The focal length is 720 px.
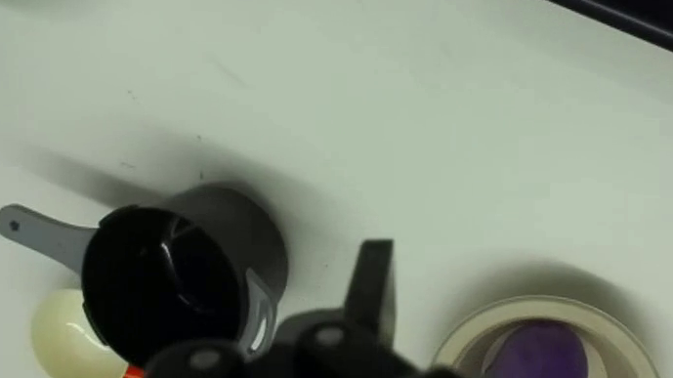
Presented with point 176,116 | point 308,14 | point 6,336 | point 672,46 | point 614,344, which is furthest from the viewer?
point 6,336

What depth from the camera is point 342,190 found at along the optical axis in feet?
1.67

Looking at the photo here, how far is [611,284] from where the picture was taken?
1.524 feet

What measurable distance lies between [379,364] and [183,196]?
0.40 m

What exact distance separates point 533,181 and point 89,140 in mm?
325

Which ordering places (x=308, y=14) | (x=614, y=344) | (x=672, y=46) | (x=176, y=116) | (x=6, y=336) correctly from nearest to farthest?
(x=672, y=46)
(x=614, y=344)
(x=308, y=14)
(x=176, y=116)
(x=6, y=336)

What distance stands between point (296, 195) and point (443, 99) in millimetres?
128

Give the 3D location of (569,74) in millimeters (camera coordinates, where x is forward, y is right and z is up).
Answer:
(439, 148, 73)

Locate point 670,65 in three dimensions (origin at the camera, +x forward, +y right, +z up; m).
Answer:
(0.418, 0.206, 0.076)

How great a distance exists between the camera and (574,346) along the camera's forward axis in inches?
17.98

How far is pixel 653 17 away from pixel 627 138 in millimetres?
79

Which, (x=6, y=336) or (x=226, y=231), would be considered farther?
(x=6, y=336)

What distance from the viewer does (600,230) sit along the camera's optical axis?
45.8 cm

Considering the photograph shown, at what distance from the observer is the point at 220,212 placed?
0.48 m

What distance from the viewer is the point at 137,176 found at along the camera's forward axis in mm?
554

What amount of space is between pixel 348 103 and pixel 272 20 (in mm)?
75

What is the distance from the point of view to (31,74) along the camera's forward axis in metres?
0.56

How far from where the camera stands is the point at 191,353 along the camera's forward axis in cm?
11.2

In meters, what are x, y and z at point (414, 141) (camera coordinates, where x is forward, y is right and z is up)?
(0.482, 0.053, 0.032)

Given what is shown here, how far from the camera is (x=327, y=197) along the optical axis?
51.2 centimetres

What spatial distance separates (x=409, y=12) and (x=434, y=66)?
0.04 meters

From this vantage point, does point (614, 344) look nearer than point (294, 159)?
Yes

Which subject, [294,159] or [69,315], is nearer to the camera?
[294,159]
